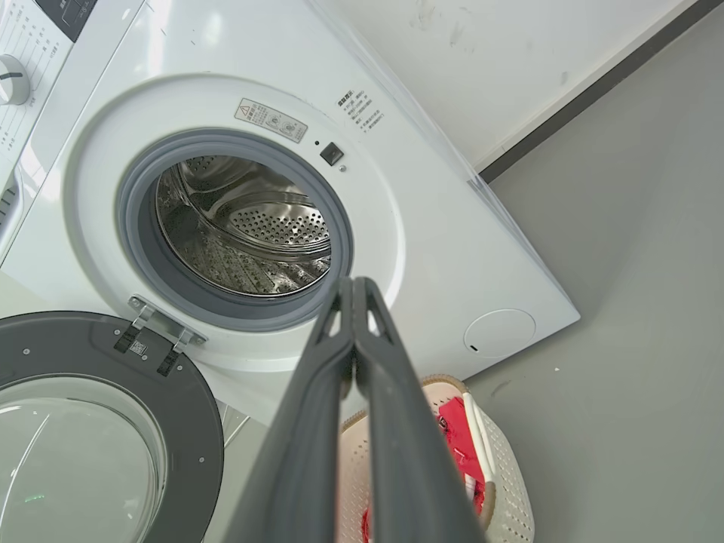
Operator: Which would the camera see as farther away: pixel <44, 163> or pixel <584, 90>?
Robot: pixel <584, 90>
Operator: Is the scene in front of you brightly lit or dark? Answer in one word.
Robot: Bright
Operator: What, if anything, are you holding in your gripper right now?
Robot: My gripper doesn't appear to be holding anything.
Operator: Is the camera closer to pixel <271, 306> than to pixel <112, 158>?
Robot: no
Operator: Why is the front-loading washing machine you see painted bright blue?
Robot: It isn't blue; it's white.
